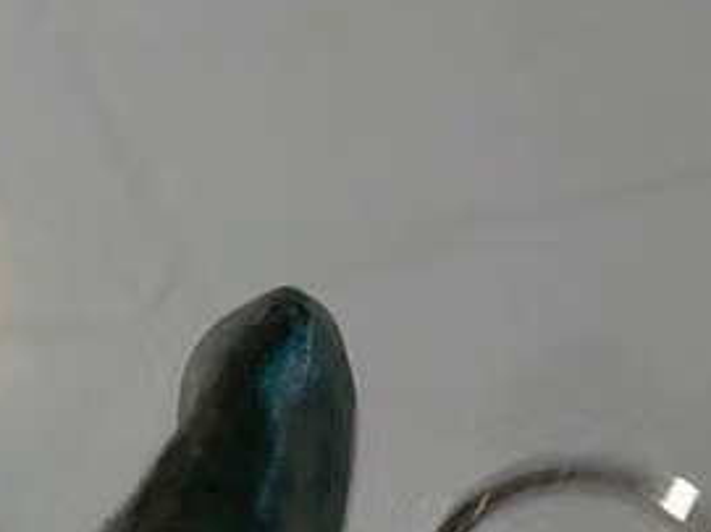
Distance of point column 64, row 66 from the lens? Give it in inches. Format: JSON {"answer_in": 9.9}
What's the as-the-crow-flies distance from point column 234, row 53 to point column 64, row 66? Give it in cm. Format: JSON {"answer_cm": 3.8}
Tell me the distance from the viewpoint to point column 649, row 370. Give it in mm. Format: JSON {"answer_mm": 163}
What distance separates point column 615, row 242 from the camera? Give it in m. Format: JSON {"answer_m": 0.189}
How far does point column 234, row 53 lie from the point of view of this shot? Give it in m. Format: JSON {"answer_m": 0.252}
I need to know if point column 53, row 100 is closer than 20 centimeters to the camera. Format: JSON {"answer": false}
